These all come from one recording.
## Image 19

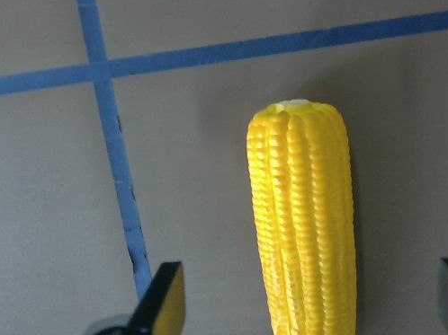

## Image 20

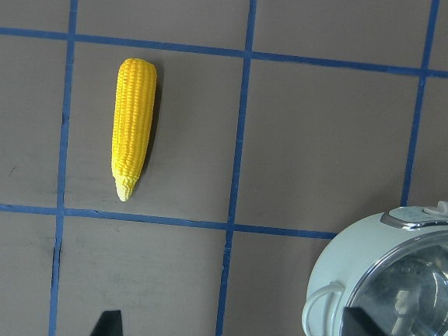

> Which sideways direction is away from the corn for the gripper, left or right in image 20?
Right
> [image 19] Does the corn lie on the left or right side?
Right
